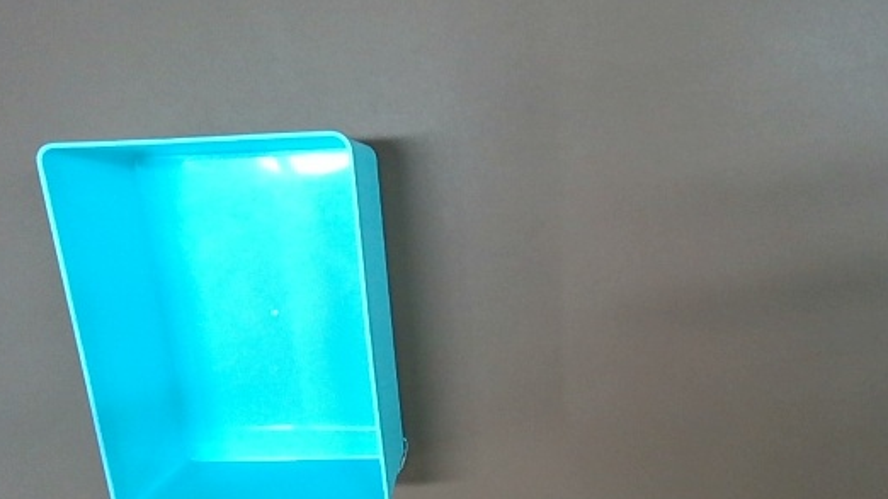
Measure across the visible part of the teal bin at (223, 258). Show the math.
Real size ≈ 25.0 cm
Edge pixels: (79, 346), (391, 315)
Size in pixels = √((391 − 79)² + (346 − 315)²) = 314 px
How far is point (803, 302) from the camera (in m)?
0.61
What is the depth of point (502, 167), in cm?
58.2
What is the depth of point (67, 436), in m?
0.66
